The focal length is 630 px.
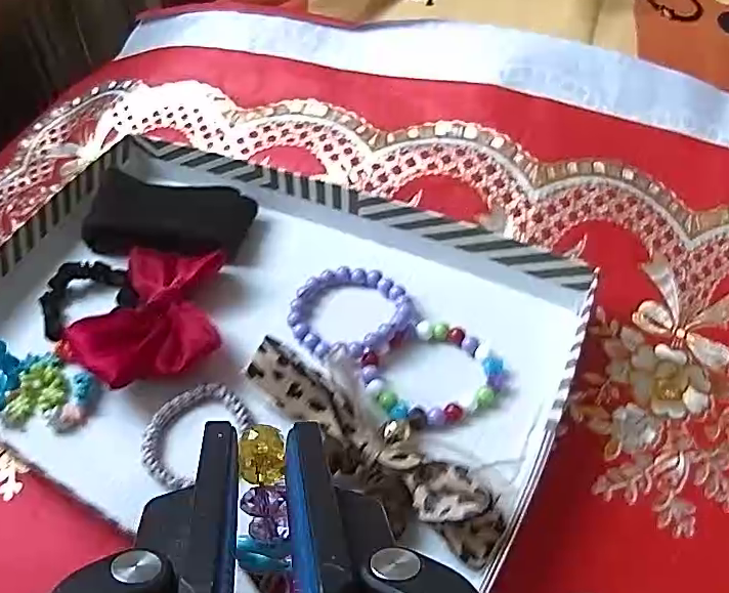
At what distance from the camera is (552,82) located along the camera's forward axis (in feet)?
1.313

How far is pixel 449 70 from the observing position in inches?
16.58

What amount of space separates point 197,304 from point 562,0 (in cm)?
34.0

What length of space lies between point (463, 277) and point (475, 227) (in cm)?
3.4

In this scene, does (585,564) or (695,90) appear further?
(695,90)

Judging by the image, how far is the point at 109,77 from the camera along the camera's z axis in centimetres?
49.6

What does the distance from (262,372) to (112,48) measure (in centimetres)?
62.0

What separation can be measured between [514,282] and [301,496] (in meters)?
0.278

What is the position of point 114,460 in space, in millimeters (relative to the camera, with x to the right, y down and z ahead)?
(-123, 83, 291)

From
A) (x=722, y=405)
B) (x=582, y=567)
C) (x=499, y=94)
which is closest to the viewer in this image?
(x=582, y=567)

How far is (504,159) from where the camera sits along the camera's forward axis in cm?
38.8

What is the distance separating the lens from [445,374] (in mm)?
324

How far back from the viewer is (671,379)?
0.319m

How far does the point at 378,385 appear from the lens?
31.2cm

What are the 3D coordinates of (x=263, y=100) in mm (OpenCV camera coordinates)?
(-71, -143, 443)

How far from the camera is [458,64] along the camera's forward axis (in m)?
0.420

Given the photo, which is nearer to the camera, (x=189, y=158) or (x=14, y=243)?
(x=14, y=243)

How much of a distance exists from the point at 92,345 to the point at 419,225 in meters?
0.192

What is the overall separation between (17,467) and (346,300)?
0.668ft

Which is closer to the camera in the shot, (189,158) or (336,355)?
(336,355)

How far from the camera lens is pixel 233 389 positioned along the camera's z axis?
31.9 centimetres

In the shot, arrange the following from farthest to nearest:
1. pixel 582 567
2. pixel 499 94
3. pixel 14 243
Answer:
pixel 499 94 → pixel 14 243 → pixel 582 567

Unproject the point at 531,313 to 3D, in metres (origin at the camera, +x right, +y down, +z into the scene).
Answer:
(0.095, 0.010, 0.347)
